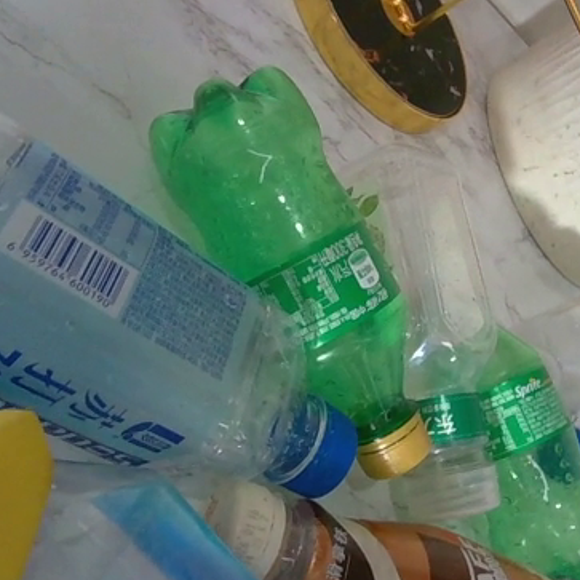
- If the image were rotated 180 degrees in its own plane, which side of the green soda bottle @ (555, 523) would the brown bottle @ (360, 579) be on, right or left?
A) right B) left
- A
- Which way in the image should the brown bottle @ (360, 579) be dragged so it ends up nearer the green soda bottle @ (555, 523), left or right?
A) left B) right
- B
